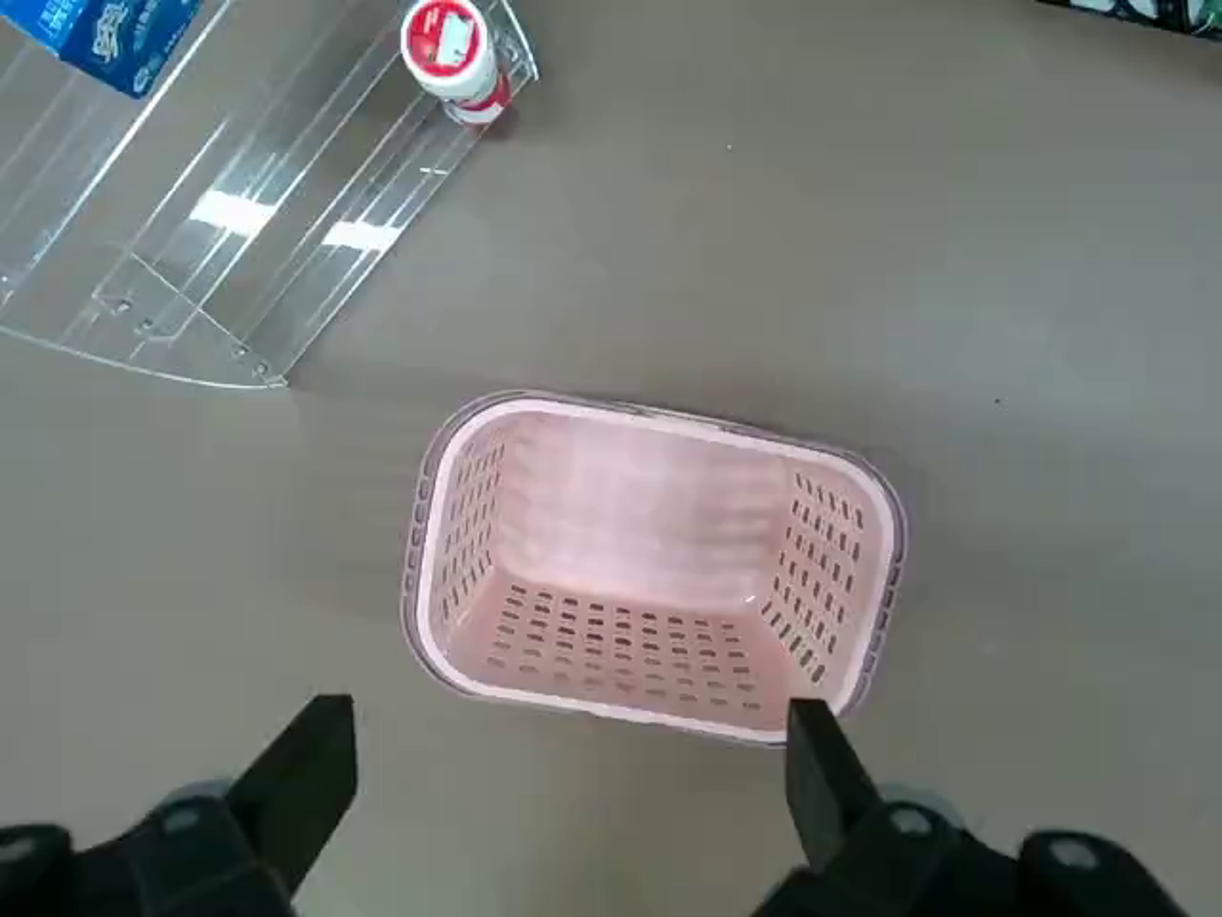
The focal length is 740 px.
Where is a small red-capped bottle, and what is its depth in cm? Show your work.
Position in the image: (447, 44)
Edge pixels: (411, 74), (495, 47)
Size in the image = sqrt((495 - 411)**2 + (74 - 47)**2) = 88 px
True size ~ 5.4 cm
Distance from the camera = focal length * true size / size in the image = 740 * 5.4 / 88 = 45.4 cm
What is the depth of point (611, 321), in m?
0.597
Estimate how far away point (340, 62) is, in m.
0.552
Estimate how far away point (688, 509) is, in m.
0.618
